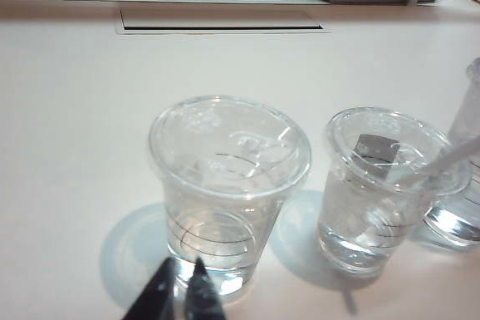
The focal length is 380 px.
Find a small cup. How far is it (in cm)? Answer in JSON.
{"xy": [229, 155], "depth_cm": 21.7}
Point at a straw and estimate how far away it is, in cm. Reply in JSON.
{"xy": [445, 162], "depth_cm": 25.9}
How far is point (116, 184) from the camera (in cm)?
35.4
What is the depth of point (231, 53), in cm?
61.1
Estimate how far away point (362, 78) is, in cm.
59.4
